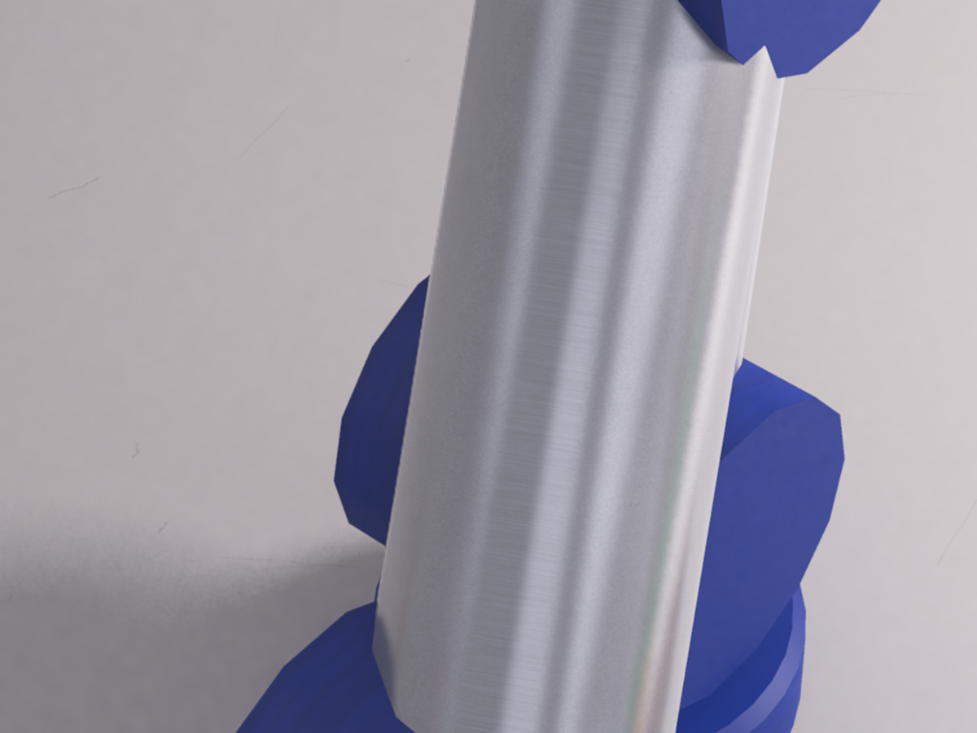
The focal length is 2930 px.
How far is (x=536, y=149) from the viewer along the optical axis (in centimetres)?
66.0

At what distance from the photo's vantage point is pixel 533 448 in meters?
0.657

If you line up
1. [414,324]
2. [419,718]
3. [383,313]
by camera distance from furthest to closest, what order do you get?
[383,313], [414,324], [419,718]

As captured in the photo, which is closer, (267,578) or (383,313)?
(267,578)

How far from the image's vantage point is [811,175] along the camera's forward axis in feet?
3.447

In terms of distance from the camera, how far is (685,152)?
25.96 inches

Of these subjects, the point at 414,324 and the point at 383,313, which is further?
the point at 383,313

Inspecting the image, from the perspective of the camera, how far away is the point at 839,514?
0.932 metres

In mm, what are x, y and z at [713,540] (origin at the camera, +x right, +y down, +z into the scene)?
(60, 46, 776)

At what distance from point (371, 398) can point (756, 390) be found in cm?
10.6

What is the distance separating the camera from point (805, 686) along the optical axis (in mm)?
882

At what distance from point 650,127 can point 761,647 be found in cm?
23.7

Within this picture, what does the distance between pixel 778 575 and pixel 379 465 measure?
0.385ft

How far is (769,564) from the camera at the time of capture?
0.814 metres

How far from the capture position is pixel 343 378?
0.981 m

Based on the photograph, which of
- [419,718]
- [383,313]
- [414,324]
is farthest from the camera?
[383,313]

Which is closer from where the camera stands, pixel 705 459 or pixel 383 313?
pixel 705 459

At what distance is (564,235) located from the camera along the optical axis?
657mm

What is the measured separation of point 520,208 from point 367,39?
0.463 metres

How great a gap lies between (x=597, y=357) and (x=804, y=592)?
273mm

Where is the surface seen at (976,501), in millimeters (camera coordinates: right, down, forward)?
(156, 43, 935)

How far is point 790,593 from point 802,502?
0.117 ft

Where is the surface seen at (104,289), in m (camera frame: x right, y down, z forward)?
(-0.133, -0.027, 1.014)
